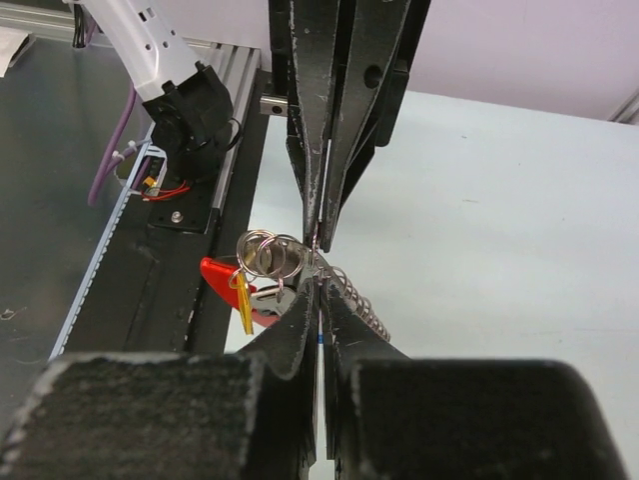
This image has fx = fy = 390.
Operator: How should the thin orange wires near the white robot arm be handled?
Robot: gently, without pulling on them
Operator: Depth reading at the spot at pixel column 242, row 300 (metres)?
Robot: approx. 0.214 m
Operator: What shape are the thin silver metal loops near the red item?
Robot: round rings
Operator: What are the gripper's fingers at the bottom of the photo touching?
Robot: a bunch of metal rings and trinkets
